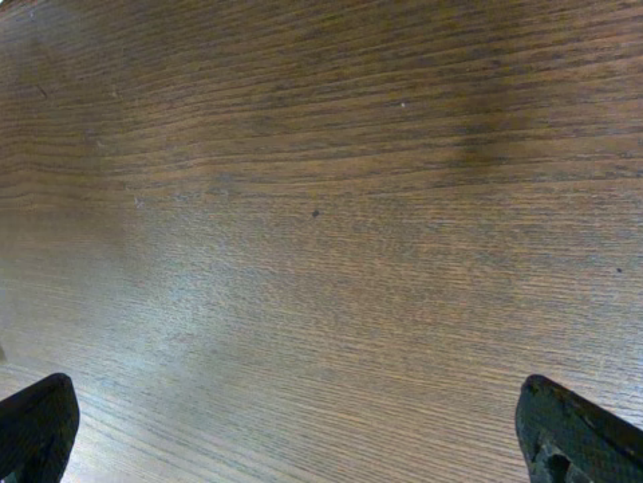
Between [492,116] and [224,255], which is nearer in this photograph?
[492,116]

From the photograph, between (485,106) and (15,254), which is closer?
(485,106)

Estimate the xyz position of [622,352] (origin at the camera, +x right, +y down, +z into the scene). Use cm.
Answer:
(9.2, 3.4, 14.0)

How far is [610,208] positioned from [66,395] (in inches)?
5.95

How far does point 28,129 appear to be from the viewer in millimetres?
248

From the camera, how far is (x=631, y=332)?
5.41 inches

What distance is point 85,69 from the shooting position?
0.21 m

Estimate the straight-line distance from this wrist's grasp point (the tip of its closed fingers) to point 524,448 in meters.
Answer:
0.05

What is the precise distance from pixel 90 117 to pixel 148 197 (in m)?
0.06

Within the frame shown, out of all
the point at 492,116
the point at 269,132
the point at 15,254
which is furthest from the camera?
the point at 15,254

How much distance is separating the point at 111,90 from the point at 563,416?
0.22 metres

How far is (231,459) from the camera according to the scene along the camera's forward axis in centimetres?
23.7

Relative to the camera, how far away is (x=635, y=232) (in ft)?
0.43

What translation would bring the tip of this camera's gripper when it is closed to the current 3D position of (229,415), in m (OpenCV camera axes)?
(-0.042, 0.058, 0.134)

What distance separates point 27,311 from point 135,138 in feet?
0.60

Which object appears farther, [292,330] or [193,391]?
[193,391]

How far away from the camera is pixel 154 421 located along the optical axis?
261 millimetres

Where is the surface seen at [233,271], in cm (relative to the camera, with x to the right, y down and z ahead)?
(-4.2, 1.4, 20.3)

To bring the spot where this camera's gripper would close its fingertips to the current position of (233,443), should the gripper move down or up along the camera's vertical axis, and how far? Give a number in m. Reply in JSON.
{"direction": "down", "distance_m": 0.075}

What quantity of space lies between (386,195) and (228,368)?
4.88 inches

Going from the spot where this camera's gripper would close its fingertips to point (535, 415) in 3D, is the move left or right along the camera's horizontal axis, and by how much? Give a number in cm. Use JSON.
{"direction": "right", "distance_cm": 5.0}

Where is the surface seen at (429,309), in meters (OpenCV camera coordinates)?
(0.040, 0.025, 0.164)

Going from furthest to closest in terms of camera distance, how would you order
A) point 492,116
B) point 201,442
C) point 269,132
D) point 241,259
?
point 201,442 > point 241,259 > point 269,132 > point 492,116

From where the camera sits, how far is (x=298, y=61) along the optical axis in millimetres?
163

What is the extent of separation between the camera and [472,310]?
15.8 centimetres

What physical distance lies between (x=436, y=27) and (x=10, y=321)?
13.96 inches

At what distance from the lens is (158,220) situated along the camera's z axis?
21.7cm
